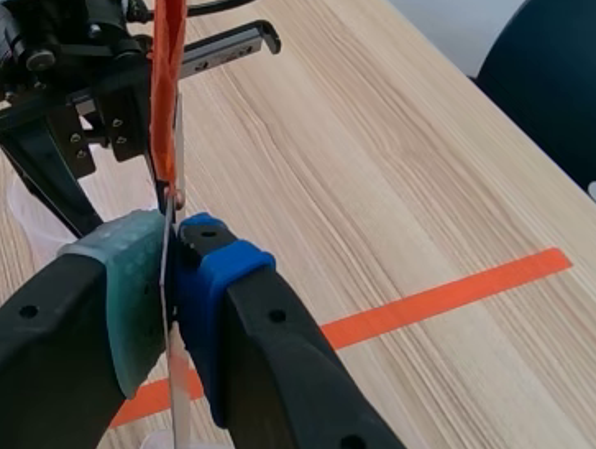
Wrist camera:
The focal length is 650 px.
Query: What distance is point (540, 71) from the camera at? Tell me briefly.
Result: Close to 0.703 metres.
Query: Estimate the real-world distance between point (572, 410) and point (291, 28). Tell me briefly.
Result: About 0.432 metres, straight-line.
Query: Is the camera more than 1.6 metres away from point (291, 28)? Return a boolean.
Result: False
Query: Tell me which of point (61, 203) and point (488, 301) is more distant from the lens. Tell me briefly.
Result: It would be point (488, 301).
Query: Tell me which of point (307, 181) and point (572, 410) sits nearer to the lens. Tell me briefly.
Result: Point (572, 410) is nearer.
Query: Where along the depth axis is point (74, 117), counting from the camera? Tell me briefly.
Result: Maybe 0.248 metres.
